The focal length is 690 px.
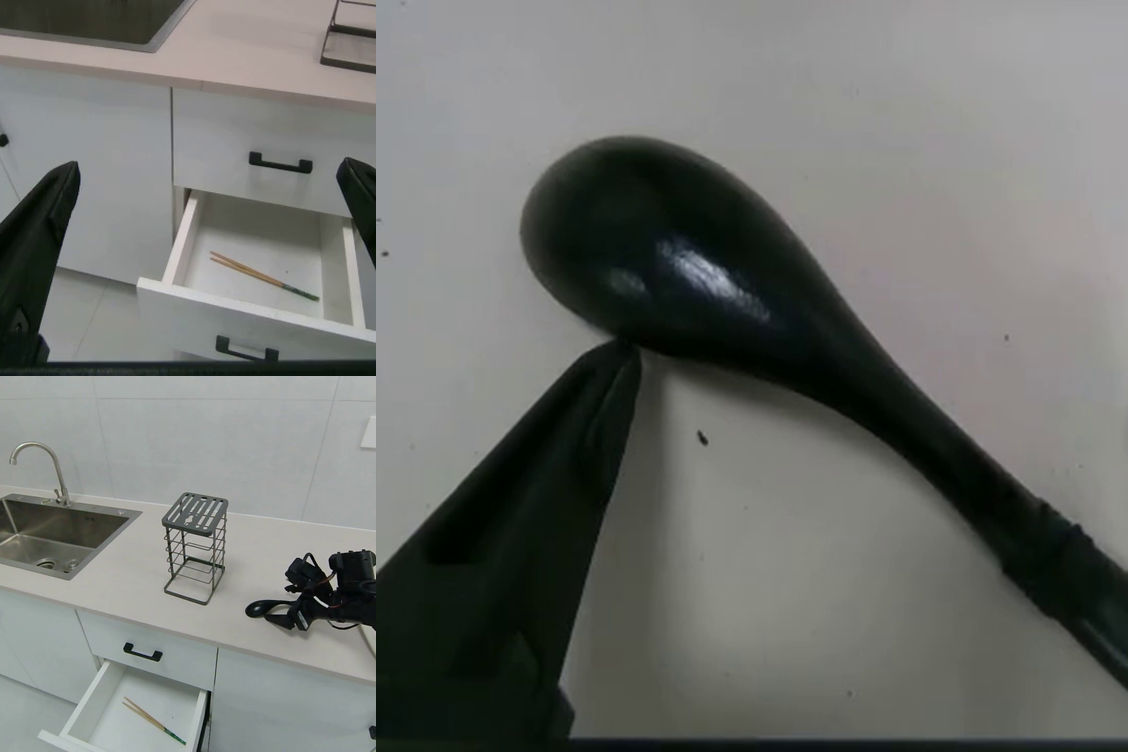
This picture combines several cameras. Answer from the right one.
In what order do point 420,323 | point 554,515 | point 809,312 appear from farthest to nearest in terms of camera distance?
point 420,323
point 809,312
point 554,515

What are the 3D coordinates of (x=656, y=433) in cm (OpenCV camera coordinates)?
(-1.9, 1.2, 14.2)

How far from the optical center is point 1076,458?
144 mm

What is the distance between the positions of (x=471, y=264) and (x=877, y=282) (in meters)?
0.087

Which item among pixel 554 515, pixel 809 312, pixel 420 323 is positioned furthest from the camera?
pixel 420 323

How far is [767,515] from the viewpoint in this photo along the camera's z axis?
0.139 metres

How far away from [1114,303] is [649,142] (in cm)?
11.3

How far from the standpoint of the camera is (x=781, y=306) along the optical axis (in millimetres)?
120

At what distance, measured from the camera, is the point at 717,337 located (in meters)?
0.121

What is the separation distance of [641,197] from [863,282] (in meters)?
0.054

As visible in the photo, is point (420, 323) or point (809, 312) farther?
point (420, 323)

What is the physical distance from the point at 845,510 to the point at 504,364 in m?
0.075

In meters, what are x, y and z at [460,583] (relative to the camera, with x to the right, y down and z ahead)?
(-0.030, 0.022, 0.076)

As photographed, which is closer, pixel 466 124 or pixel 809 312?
pixel 809 312

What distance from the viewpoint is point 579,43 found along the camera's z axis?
16.6cm

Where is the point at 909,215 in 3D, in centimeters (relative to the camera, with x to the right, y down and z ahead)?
(3.7, -3.8, 15.8)

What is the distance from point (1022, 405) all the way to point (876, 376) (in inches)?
1.86

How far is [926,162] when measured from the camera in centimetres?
16.2

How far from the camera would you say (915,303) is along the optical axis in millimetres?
152

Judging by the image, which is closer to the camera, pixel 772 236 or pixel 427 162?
pixel 772 236

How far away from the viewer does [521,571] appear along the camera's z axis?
0.263 feet

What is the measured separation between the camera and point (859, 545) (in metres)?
0.138

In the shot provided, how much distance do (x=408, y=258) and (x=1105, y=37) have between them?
0.605 ft
